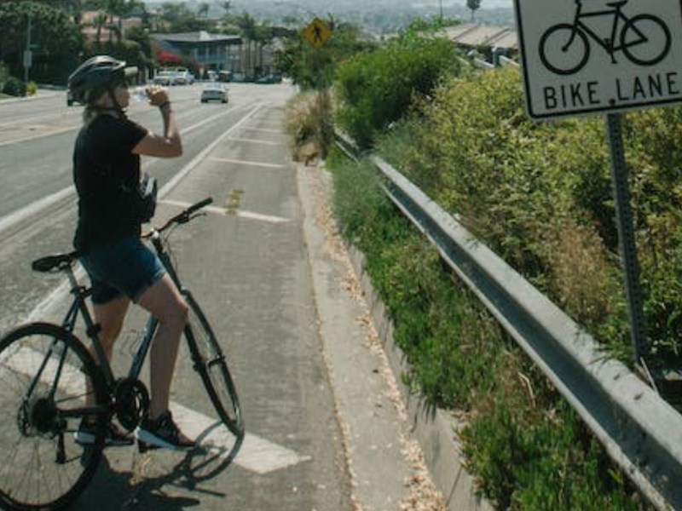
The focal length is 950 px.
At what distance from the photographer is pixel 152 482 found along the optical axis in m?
4.68

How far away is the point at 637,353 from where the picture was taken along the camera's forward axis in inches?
151

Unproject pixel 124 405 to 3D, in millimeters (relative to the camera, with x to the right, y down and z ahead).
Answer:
(-1056, 732, 4637)

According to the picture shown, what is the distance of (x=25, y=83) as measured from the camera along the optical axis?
73562 mm

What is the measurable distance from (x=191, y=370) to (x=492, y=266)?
2184mm

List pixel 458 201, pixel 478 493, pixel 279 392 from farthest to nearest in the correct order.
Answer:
pixel 458 201
pixel 279 392
pixel 478 493

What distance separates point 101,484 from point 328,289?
4428 mm

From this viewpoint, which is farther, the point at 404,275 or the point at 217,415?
the point at 404,275

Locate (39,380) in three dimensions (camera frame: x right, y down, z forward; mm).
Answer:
(-1374, 569, 4344)

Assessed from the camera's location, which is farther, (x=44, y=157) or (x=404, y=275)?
(x=44, y=157)

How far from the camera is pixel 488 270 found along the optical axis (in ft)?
17.5

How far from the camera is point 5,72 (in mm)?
78500

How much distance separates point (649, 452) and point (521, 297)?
1.58 m

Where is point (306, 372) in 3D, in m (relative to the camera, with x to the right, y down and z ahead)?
(-0.23, 0.80, 6.48)

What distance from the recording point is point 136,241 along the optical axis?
4.65 meters

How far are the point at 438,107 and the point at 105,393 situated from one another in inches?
230

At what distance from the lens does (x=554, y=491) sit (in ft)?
12.1

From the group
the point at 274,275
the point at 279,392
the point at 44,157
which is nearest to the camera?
the point at 279,392

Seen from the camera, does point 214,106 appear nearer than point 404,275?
No

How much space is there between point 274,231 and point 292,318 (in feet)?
13.8

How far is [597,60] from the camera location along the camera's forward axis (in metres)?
3.93

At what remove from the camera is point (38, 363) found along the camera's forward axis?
4387mm

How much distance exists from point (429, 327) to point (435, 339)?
1.30 feet
